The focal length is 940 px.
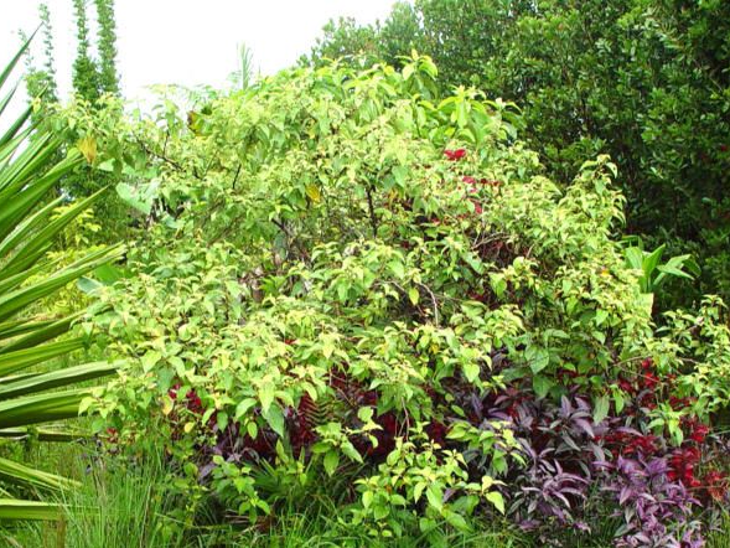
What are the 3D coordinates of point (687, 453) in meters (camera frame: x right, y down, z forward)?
(1.43, 0.80, 4.19)

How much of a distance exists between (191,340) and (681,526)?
2.15 m

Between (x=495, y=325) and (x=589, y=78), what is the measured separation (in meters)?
3.60

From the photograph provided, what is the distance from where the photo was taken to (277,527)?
12.3ft

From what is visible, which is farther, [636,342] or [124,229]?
[124,229]

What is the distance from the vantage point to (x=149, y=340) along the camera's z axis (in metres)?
3.75

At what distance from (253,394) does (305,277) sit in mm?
713

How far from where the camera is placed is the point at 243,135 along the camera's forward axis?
13.7 feet

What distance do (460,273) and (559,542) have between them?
1.17 meters

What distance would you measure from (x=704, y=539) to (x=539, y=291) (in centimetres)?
125

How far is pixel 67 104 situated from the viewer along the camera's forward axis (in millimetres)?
4398

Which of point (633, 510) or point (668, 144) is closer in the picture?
point (633, 510)

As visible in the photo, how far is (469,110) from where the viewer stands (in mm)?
5098

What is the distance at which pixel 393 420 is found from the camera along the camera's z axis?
3.89 metres

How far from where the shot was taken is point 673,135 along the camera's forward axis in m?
5.62

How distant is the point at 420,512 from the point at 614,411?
1.05 m

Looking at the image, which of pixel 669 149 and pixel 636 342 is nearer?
pixel 636 342

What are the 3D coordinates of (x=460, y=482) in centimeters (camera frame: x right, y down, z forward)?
(34, 75, 339)

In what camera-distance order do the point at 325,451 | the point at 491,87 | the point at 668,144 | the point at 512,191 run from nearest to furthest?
the point at 325,451 → the point at 512,191 → the point at 668,144 → the point at 491,87

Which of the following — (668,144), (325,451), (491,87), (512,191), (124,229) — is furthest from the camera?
(124,229)

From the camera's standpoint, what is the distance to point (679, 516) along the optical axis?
13.0ft

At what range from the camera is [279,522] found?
378 centimetres

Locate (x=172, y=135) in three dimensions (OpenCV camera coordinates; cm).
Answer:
(-93, -67, 456)
